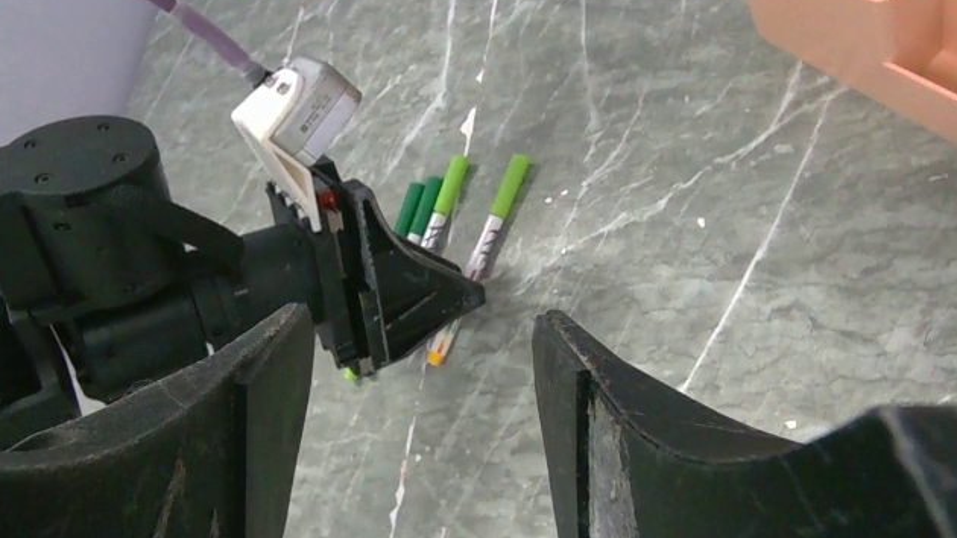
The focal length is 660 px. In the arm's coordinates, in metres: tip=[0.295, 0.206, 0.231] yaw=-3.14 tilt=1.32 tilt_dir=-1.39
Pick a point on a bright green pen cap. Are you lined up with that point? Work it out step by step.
Bright green pen cap: pixel (520, 163)
Spot straight below the gripper: (696, 429)
Gap right in the image ≈ -0.082 m
Gap up in the image ≈ 0.165 m
Image right, in the arm's axes = (cos(yaw), sin(yaw)) = (cos(-3.14), sin(-3.14)) = (-1.000, -0.002)
Image up, in the arm's axes = (-sin(yaw), cos(yaw)) = (0.002, -1.000)
Move = gap right · image right + gap up · image up = -0.082 · (-1.000, -0.002) + 0.165 · (0.002, -1.000) = (0.082, -0.165) m
Goal = tip + move = (0.295, 0.206) + (0.082, -0.165) = (0.377, 0.041) m
Length of the move = √(0.082² + (-0.165)²) = 0.184 m
Lined up (within 0.02 m)? 0.184 ≥ 0.02, so no
